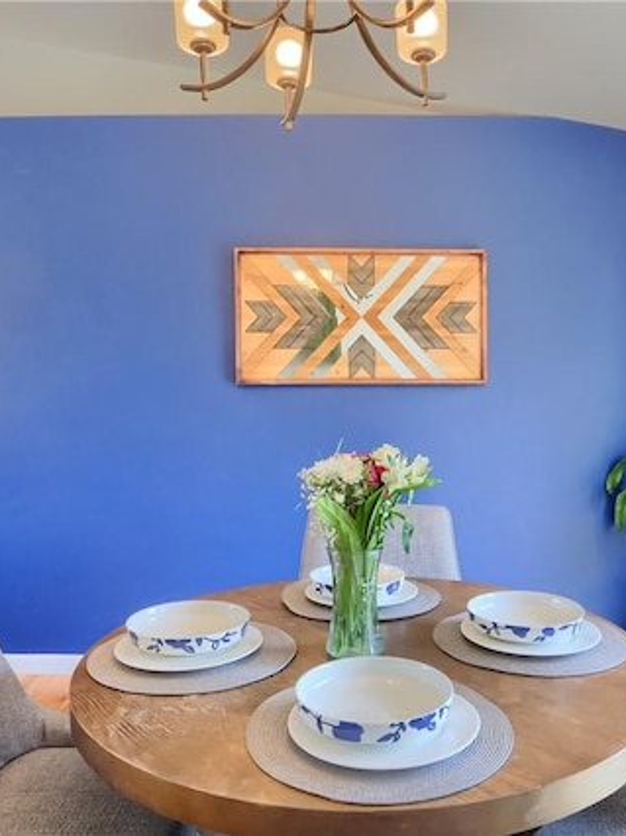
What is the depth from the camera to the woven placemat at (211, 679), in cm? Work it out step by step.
Edges: (86, 671), (296, 653)
Real span across the line of sight ≈ 36.5 cm
Apparent span = √((296 - 86)² + (671 - 653)²) = 211 px
Focal length ≈ 620 px
Distance from the camera = focal length · real span / apparent span = 620 · 36.5 / 211 = 107.3 cm
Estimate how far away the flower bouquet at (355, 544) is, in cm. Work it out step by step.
Edges: (342, 451), (374, 653)
Real span across the line of sight ≈ 37.0 cm
Apparent span = √((374 - 342)² + (653 - 451)²) = 205 px
Distance from the camera = focal length · real span / apparent span = 620 · 37.0 / 205 = 111.9 cm
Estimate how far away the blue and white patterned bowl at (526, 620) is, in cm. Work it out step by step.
Edges: (466, 612), (584, 617)
Real span across the line of sight ≈ 24.0 cm
Apparent span = √((584 - 466)² + (617 - 612)²) = 118 px
Distance from the camera = focal length · real span / apparent span = 620 · 24.0 / 118 = 126.1 cm
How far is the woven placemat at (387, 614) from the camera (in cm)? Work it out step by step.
Edges: (281, 601), (440, 601)
Real span across the line of sight ≈ 36.5 cm
Apparent span = 440 - 281 = 159 px
Distance from the camera = focal length · real span / apparent span = 620 · 36.5 / 159 = 142.3 cm
